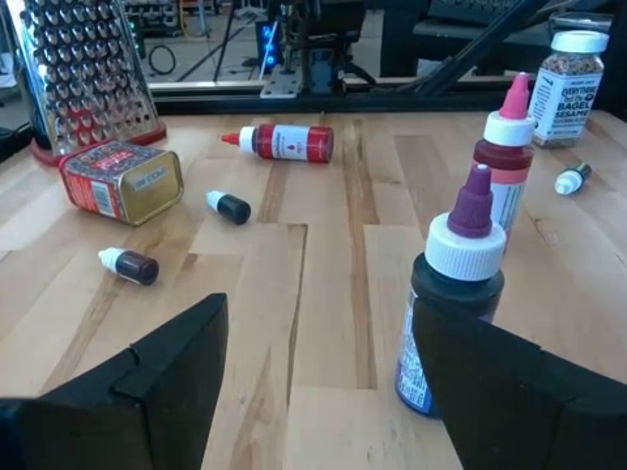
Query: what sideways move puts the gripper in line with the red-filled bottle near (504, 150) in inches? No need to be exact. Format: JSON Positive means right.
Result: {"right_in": 5}
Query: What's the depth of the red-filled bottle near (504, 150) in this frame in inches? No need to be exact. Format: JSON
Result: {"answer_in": 10}
